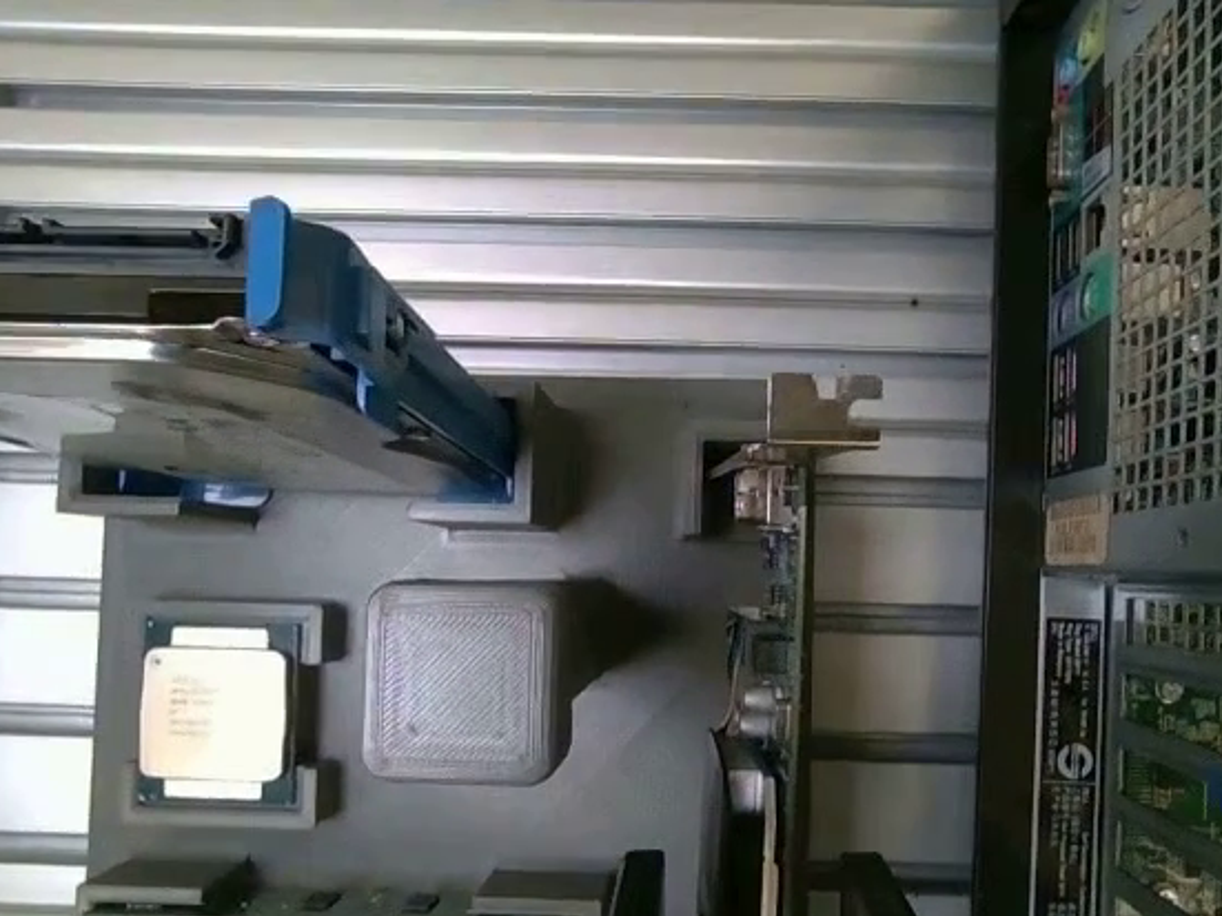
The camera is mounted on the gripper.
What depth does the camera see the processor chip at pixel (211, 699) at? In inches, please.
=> approximately 9.8 in
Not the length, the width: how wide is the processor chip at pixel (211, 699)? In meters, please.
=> approximately 0.043 m
